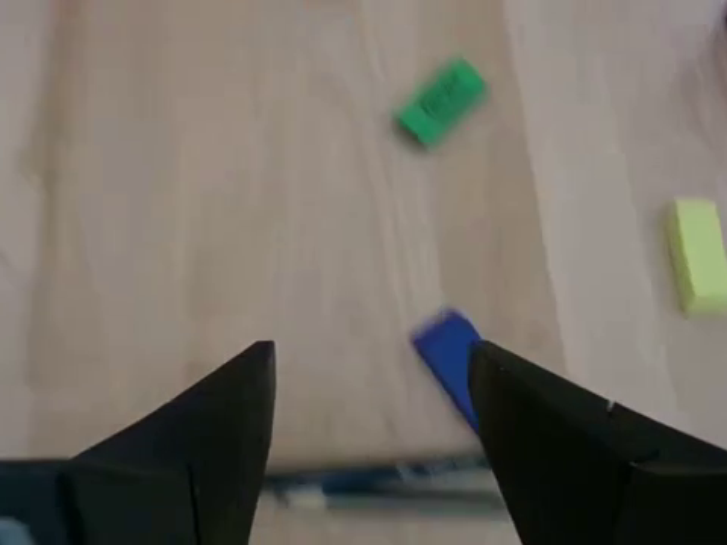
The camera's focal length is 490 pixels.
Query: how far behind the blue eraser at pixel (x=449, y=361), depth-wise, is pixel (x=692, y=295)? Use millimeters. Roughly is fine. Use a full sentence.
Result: The distance from the camera to pixel (x=692, y=295) exceeds that to the blue eraser at pixel (x=449, y=361) by 33 millimeters.
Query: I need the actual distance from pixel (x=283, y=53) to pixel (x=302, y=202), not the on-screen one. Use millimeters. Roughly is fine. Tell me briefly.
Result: The straight-line distance between pixel (x=283, y=53) and pixel (x=302, y=202) is 66 millimeters.
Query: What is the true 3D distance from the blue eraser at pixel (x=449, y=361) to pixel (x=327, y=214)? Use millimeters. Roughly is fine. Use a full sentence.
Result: The blue eraser at pixel (x=449, y=361) and pixel (x=327, y=214) are 70 millimeters apart.
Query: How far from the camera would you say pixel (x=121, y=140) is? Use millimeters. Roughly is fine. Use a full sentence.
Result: The distance from the camera to pixel (x=121, y=140) comes out to 173 millimeters.
